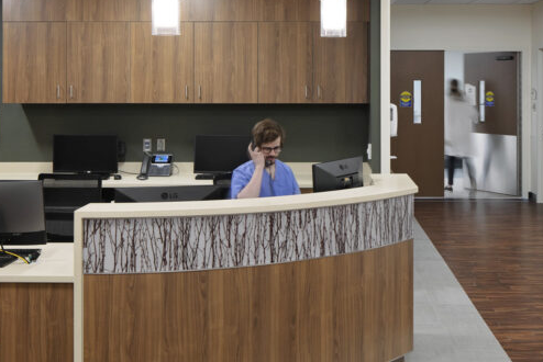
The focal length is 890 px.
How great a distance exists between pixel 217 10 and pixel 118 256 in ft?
12.8

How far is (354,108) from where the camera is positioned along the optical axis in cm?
792

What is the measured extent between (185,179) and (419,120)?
17.3ft

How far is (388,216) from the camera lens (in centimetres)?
462

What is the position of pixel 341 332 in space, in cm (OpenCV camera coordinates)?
(34, 75, 437)

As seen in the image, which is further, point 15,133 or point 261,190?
point 15,133

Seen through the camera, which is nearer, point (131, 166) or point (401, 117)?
point (131, 166)

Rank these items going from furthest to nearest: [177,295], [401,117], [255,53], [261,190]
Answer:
[401,117] > [255,53] > [261,190] > [177,295]

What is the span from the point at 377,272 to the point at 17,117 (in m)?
4.65

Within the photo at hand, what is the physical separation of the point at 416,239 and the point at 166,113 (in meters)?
2.88

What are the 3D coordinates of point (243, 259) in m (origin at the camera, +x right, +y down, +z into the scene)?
(-0.13, 0.36, 4.07)

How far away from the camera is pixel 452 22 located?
1184 cm

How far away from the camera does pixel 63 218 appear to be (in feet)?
23.5

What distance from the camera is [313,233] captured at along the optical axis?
4.25 meters

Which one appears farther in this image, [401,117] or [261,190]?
[401,117]

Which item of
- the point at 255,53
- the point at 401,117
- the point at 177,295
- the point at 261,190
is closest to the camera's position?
the point at 177,295

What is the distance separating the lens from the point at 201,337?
4.03 metres

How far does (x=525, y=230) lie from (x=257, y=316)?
619 cm

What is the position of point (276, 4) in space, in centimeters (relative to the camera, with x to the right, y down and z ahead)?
(4, -146, 742)

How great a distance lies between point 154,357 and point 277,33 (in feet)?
13.2

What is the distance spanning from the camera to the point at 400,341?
4.74 meters

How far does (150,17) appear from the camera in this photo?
7.56 metres

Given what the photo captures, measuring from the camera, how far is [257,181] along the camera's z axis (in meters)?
4.79
